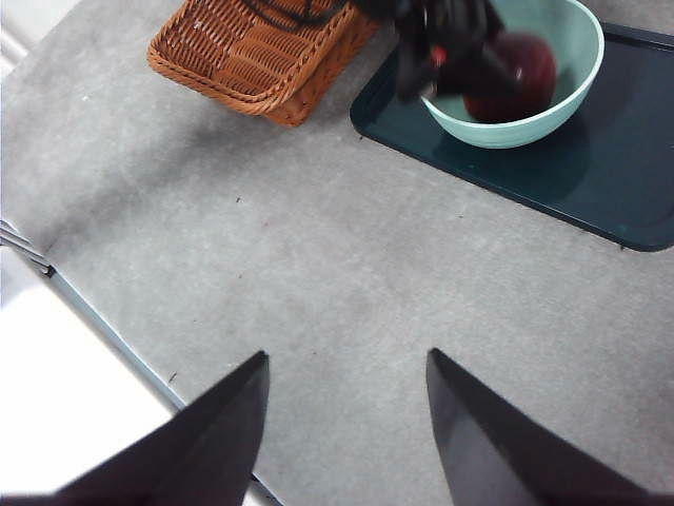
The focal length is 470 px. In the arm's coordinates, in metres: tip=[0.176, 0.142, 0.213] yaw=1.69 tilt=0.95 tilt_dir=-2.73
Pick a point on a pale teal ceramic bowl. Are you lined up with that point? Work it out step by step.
Pale teal ceramic bowl: pixel (565, 23)
Where the gripper would land, going straight down: (463, 458)
Offset right in the image ≈ 0.108 m
Offset up in the image ≈ 0.266 m
Image right, in the arm's axes = (cos(yaw), sin(yaw)) = (cos(1.69), sin(1.69)) = (-0.119, 0.993)
Image up, in the arm's axes = (-sin(yaw), cos(yaw)) = (-0.993, -0.119)
Move = offset right × image right + offset up × image up = 0.108 × (-0.119, 0.993) + 0.266 × (-0.993, -0.119) = (-0.277, 0.076) m
Target = tip + move = (0.176, 0.142) + (-0.277, 0.076) = (-0.101, 0.218) m
Distance to move = √((-0.277)² + 0.076²) = 0.287 m
Lined up (within 0.02 m)? 0.287 ≥ 0.02, so no
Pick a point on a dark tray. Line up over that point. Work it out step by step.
Dark tray: pixel (600, 174)
Where the gripper would land, going straight down: (463, 458)
Offset right in the image ≈ 0.112 m
Offset up in the image ≈ 0.172 m
Image right, in the arm's axes = (cos(yaw), sin(yaw)) = (cos(1.69), sin(1.69)) = (-0.119, 0.993)
Image up, in the arm's axes = (-sin(yaw), cos(yaw)) = (-0.993, -0.119)
Move = offset right × image right + offset up × image up = 0.112 × (-0.119, 0.993) + 0.172 × (-0.993, -0.119) = (-0.184, 0.091) m
Target = tip + move = (0.176, 0.142) + (-0.184, 0.091) = (-0.008, 0.233) m
Distance to move = √((-0.184)² + 0.091²) = 0.205 m
Lined up before the move (within 0.02 m)? 0.205 ≥ 0.02, so no
